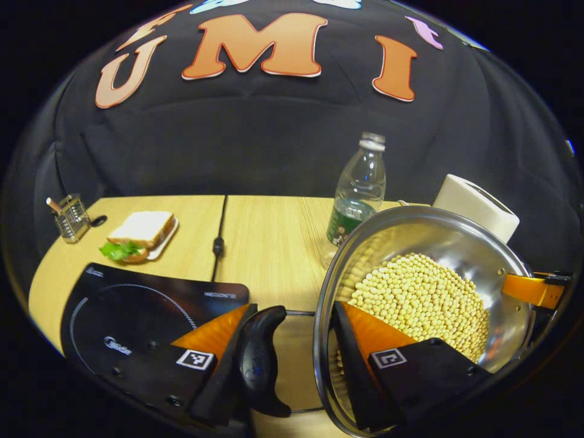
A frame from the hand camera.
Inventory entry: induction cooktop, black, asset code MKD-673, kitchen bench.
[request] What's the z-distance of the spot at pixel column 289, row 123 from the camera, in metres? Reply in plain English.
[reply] It's about 0.405 m away.
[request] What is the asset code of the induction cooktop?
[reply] MKD-673
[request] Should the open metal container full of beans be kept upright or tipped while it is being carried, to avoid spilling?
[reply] Upright
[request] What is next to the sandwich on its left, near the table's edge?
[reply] A small metal mesh holder is to the left of the sandwich.
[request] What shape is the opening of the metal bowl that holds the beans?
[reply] Round
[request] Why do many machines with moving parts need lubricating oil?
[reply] Oil reduces friction and wear between the parts that rub together.
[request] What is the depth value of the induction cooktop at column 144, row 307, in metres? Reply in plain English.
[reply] It's roughly 0.160 m from the lens.
